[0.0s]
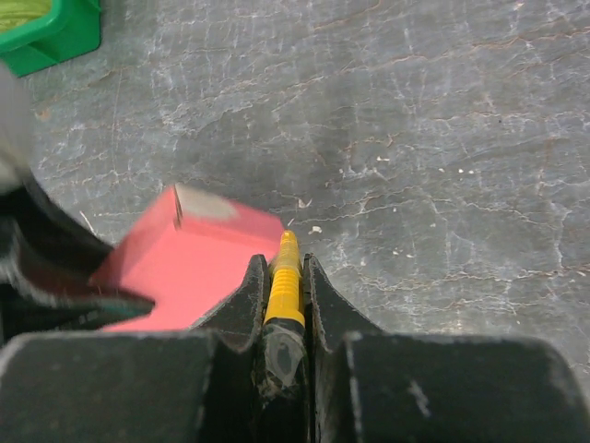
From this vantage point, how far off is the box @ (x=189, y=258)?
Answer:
0.201 meters
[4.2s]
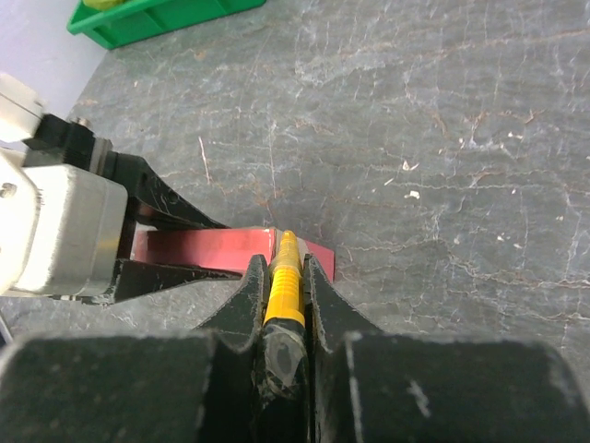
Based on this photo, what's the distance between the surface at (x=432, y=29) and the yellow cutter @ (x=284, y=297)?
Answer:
0.305 meters
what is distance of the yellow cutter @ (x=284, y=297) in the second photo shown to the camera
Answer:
0.097 meters
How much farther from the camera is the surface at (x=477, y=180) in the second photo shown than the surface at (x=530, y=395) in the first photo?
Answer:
0.216 meters
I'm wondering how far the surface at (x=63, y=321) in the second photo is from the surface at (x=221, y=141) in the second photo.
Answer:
0.283 meters
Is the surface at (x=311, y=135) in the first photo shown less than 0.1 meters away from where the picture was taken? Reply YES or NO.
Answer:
NO
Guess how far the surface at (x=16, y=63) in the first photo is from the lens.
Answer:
0.398 meters
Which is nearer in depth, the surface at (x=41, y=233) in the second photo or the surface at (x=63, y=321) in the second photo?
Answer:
The surface at (x=41, y=233) in the second photo
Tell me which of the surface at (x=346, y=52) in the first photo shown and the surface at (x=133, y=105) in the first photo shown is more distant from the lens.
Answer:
The surface at (x=133, y=105) in the first photo shown
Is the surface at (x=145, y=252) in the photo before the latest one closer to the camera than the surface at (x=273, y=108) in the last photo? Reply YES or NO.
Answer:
YES
